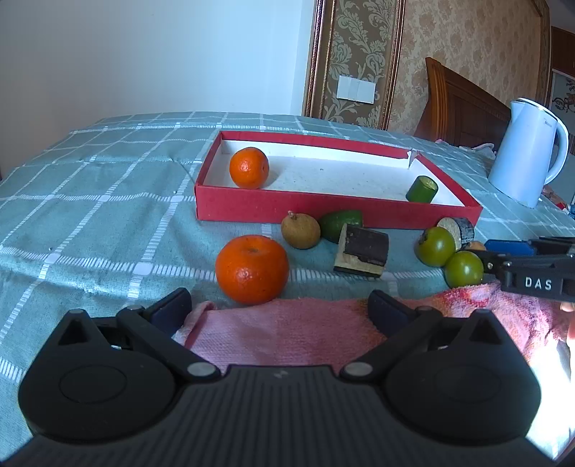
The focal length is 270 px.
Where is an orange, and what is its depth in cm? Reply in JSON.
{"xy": [252, 266], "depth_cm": 14.6}
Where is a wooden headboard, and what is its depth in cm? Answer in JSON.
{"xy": [462, 114], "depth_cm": 107.2}
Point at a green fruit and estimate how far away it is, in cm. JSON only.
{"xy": [436, 245], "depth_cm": 19.5}
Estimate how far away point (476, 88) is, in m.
1.093
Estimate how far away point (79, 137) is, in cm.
44.5
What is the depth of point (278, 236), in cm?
22.2
